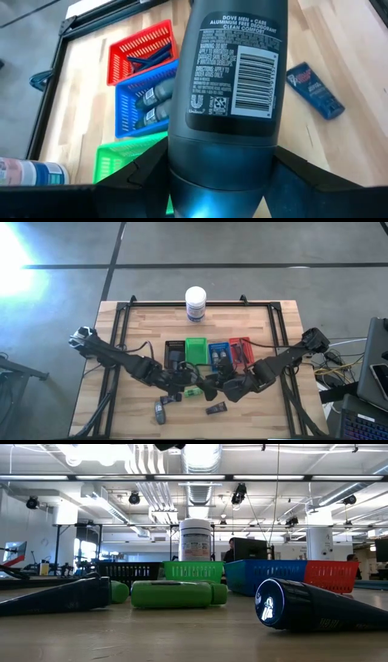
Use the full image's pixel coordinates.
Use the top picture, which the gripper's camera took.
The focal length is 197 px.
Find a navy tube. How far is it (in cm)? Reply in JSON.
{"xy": [315, 91], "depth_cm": 29.3}
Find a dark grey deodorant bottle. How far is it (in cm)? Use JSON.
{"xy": [234, 91], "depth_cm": 7.1}
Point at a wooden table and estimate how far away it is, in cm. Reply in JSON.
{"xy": [364, 54], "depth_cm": 31.7}
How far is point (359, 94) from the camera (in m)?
0.296
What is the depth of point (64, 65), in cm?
63.2
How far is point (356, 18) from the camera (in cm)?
34.7
